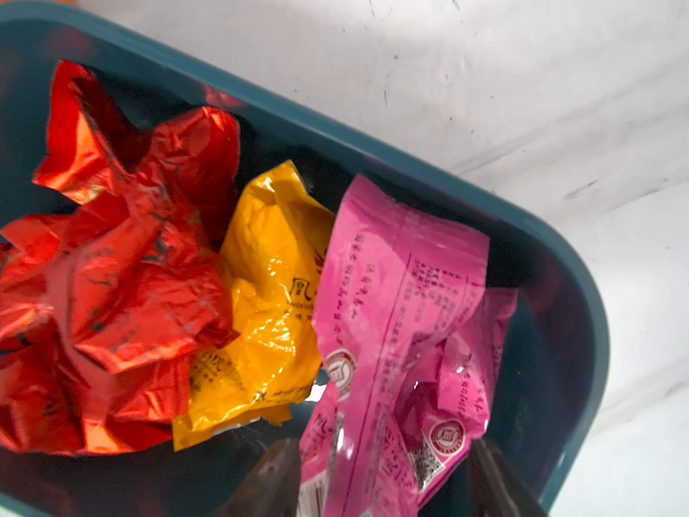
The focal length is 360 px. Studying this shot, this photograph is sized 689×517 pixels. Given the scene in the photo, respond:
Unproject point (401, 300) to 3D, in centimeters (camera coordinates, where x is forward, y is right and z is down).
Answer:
(10.2, 1.7, 1.1)

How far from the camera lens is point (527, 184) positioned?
159 mm

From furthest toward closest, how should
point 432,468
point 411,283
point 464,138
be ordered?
1. point 464,138
2. point 432,468
3. point 411,283

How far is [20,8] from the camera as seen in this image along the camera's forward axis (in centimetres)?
12.2

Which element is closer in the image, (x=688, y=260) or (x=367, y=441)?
(x=367, y=441)

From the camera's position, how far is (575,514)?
0.18 m

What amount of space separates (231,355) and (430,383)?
0.08 meters

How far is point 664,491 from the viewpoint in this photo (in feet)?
0.55

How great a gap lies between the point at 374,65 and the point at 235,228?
95mm

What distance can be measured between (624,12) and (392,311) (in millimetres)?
165

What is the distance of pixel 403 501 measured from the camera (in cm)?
11.8

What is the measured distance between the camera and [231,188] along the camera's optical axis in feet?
0.50

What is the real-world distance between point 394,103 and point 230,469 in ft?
0.59

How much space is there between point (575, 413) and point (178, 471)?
170 millimetres

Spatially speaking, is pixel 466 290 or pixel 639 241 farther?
pixel 639 241

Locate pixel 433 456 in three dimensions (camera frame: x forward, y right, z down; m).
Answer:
(0.137, 0.035, 0.072)

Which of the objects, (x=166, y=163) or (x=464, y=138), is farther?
(x=464, y=138)

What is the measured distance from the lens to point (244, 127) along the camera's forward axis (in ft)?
0.51

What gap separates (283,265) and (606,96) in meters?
0.16

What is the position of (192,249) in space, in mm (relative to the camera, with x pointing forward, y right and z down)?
(119, -47, -3)

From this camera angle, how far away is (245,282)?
5.30 inches

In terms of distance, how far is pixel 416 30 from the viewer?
0.16 m

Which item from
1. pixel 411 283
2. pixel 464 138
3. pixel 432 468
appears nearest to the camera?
pixel 411 283
